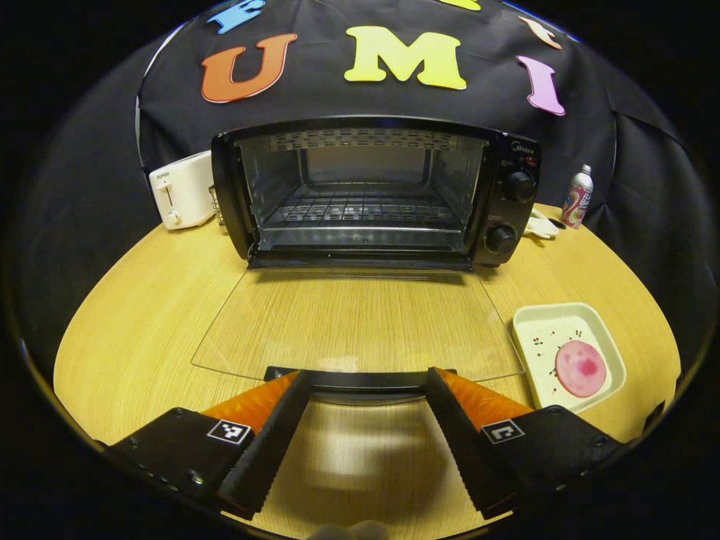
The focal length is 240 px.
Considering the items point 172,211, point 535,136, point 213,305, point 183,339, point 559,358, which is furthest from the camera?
point 535,136

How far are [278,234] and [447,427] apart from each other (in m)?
0.257

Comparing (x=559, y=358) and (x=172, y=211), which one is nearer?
(x=559, y=358)

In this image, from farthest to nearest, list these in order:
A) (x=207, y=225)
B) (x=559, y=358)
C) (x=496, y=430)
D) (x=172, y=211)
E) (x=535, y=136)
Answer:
(x=535, y=136) → (x=207, y=225) → (x=172, y=211) → (x=559, y=358) → (x=496, y=430)

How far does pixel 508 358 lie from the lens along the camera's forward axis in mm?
166

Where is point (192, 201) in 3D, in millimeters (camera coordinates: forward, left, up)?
(336, 301, 141)

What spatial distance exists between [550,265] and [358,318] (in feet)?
0.952

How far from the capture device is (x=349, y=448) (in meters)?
0.119

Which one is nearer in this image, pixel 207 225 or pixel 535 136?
pixel 207 225

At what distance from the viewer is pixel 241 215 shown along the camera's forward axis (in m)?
0.220

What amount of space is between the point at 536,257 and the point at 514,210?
0.497 ft

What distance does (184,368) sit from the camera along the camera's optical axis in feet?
0.527

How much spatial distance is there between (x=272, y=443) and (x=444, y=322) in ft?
0.594

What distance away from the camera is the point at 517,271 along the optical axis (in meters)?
0.261

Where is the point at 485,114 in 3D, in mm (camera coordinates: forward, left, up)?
(449, -330, 484)

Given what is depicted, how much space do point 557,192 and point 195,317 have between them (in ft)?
3.232

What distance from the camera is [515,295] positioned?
0.226 metres

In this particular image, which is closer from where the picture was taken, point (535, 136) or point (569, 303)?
point (569, 303)

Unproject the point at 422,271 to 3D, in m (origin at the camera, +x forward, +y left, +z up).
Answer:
(0.266, -0.071, -0.001)

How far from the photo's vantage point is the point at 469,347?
18.2 centimetres

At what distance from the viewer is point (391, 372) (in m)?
0.168

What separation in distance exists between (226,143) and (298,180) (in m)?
0.197

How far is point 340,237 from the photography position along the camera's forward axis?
259 millimetres
